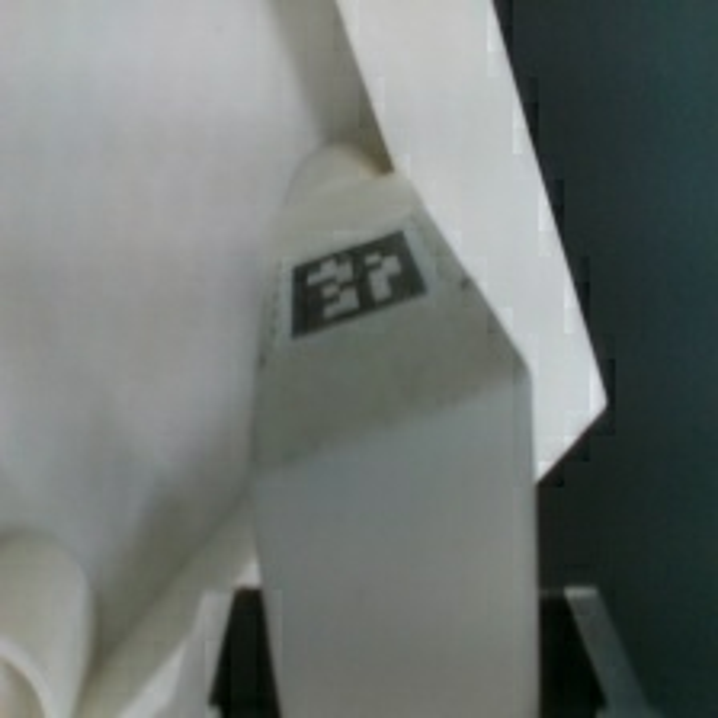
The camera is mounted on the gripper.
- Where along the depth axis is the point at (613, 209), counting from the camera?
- The depth is 14.3 centimeters.
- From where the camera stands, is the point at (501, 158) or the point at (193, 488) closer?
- The point at (501, 158) is closest.
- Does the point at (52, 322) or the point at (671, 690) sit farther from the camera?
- The point at (671, 690) is the more distant one.
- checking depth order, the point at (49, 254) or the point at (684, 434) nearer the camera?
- The point at (49, 254), it seems.
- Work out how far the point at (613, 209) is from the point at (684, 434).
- approx 5.1 centimeters
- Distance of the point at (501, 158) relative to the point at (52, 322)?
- Somewhere around 12.1 centimeters.
